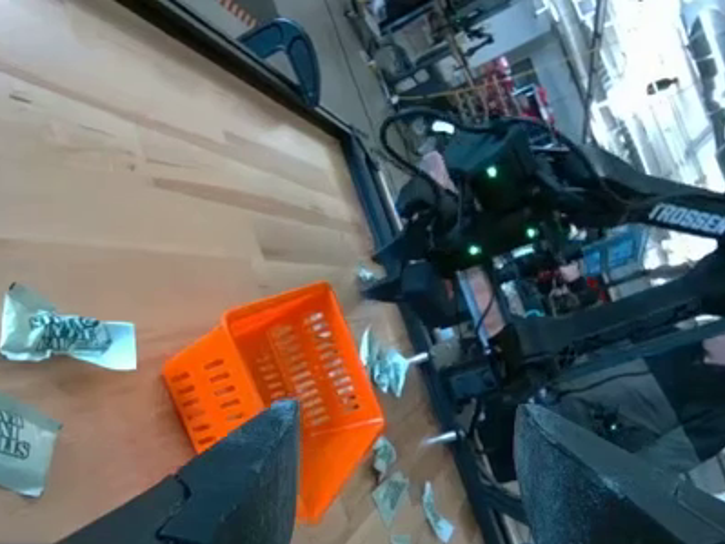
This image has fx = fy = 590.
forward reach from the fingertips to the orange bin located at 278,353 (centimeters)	29.7
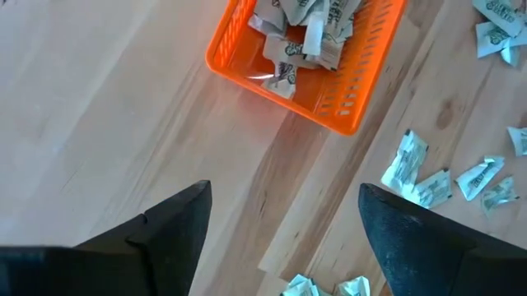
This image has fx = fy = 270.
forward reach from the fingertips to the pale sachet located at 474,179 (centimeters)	16.7
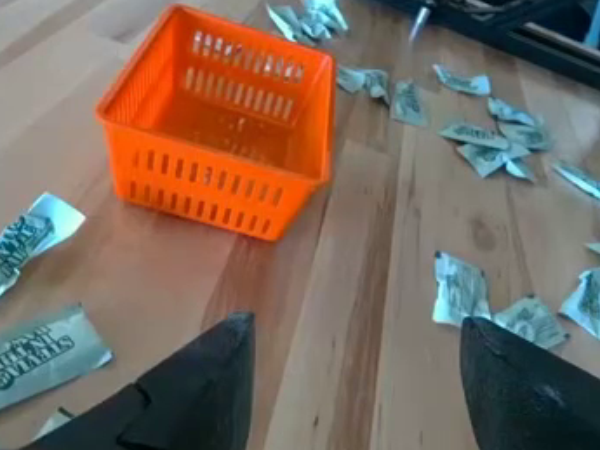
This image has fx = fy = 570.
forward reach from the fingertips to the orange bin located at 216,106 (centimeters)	30.5
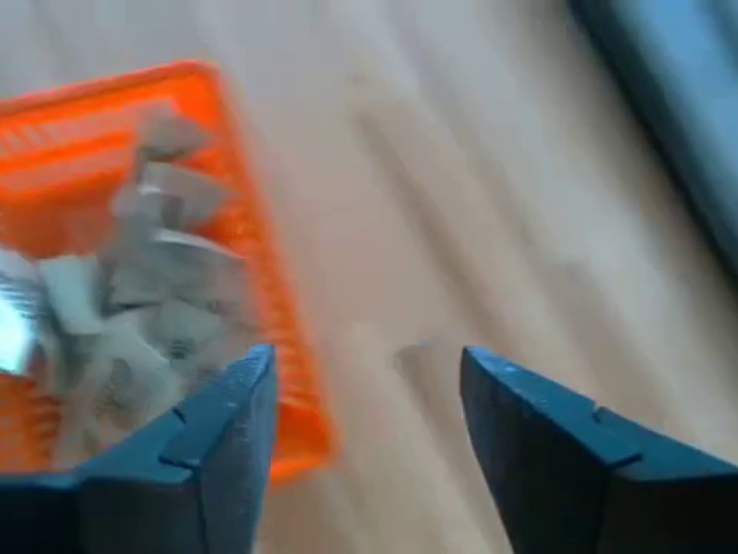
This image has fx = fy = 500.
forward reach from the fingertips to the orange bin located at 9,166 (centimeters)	10.3
